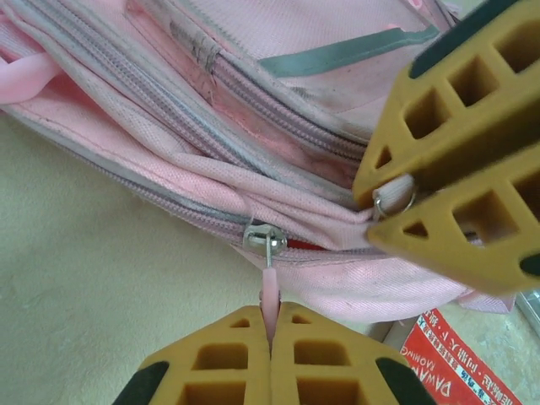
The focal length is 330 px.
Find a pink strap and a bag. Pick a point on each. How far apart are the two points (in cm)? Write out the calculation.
Pink strap: pixel (25, 76), depth ≈ 10.6 cm
Bag: pixel (233, 110), depth ≈ 12.2 cm
Offset across the image ≈ 6.6 cm
Depth offset = 12.2 − 10.6 = 1.6 cm
Straight-line distance = √(offset across the image² + depth offset²) = √(6.6² + 1.6²) = 6.8 cm
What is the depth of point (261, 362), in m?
0.064
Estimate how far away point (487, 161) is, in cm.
8.6
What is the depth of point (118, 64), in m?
0.101
